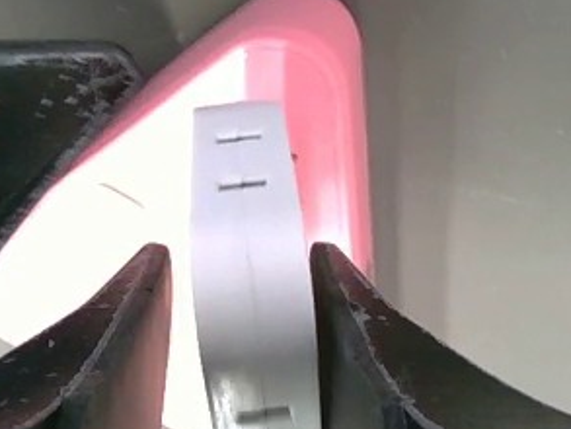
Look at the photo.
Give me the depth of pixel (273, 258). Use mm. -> roughly 112 mm
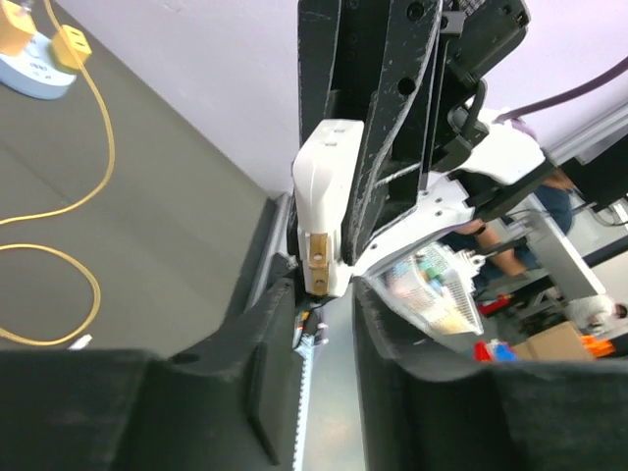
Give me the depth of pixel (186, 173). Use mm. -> roughly 641 mm
